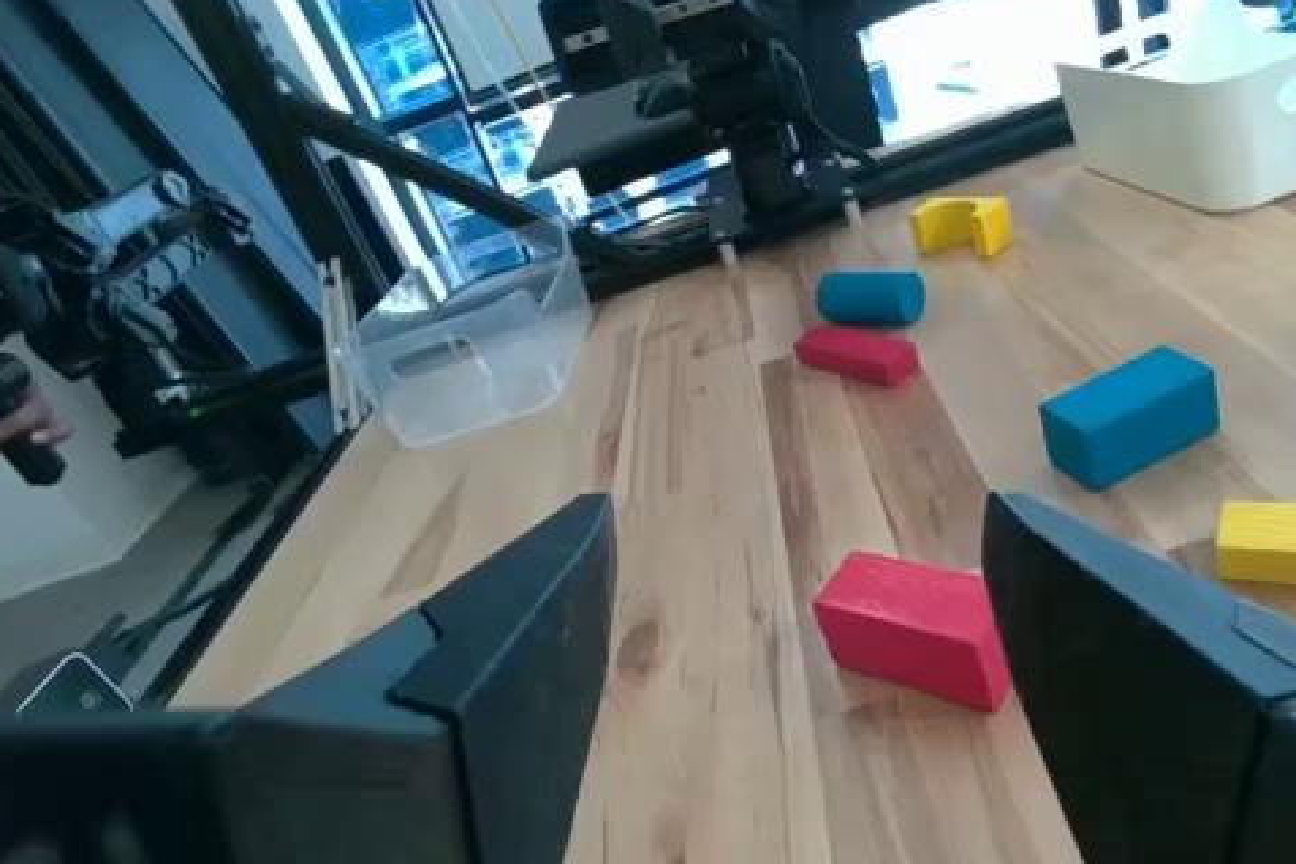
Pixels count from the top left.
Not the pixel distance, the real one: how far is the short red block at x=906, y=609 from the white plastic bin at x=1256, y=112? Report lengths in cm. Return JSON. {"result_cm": 37.2}
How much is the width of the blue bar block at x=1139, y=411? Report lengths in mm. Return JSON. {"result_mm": 39}
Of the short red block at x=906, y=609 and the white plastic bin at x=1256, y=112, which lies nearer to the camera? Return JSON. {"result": "short red block"}
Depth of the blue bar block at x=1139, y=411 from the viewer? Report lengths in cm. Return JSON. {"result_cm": 33.4}
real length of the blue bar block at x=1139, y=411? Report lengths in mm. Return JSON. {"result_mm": 68}
